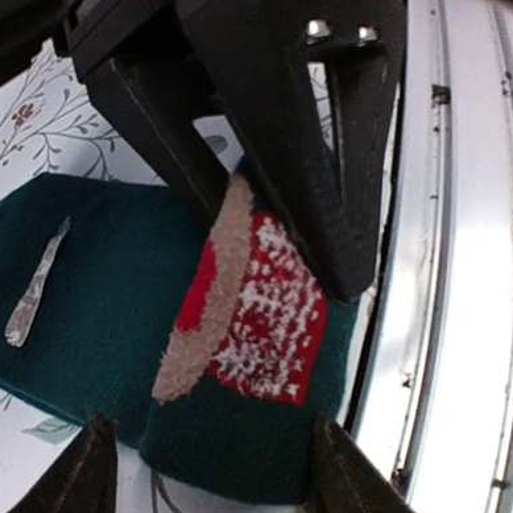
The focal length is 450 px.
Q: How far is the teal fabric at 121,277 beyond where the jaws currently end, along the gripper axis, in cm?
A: Around 5.8 cm.
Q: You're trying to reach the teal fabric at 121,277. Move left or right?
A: Left.
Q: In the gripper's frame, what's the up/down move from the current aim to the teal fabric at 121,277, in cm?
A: 0.8 cm up.
